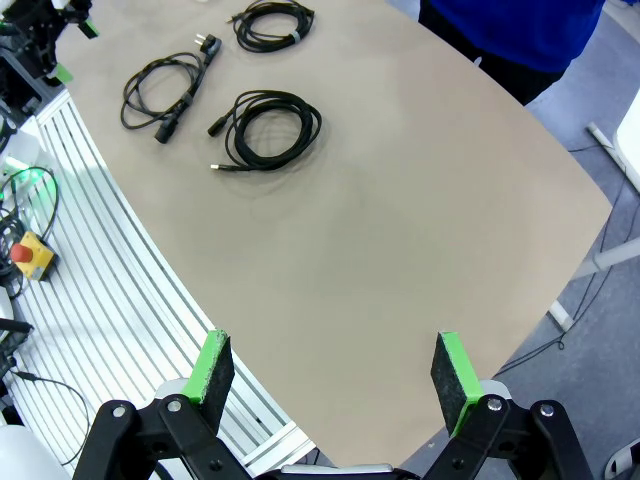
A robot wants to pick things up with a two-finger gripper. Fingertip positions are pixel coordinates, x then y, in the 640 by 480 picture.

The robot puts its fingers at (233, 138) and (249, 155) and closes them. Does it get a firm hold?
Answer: No

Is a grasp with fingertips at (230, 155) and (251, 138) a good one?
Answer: Yes

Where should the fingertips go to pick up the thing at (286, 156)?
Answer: [[227, 149], [251, 140]]

